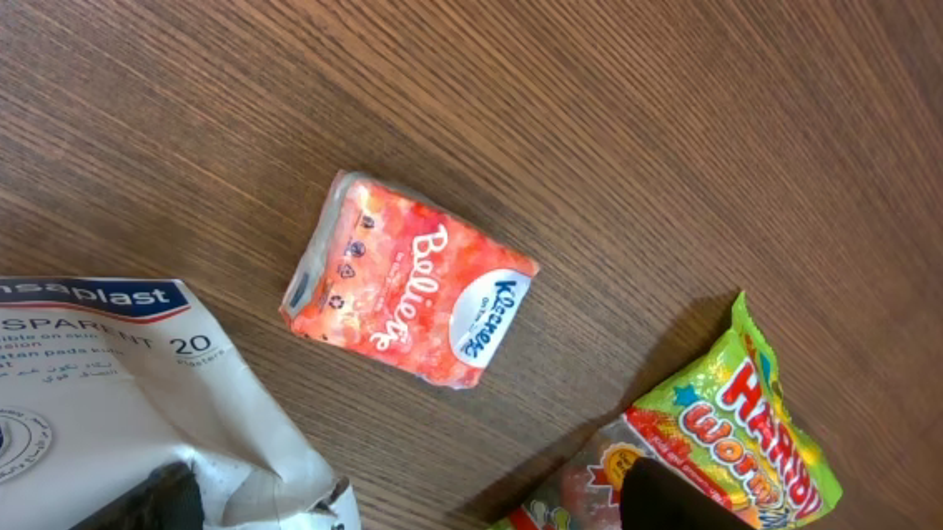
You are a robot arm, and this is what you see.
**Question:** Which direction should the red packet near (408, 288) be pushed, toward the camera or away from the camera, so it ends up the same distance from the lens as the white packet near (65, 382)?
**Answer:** toward the camera

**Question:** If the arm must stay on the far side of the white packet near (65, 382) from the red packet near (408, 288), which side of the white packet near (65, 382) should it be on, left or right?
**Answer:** left

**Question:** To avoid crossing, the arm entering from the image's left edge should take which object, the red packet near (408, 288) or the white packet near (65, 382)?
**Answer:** the white packet

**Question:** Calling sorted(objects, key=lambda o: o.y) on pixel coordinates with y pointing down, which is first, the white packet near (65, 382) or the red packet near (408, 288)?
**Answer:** the red packet

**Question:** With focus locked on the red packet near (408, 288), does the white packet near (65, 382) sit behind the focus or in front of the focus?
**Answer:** in front of the focus

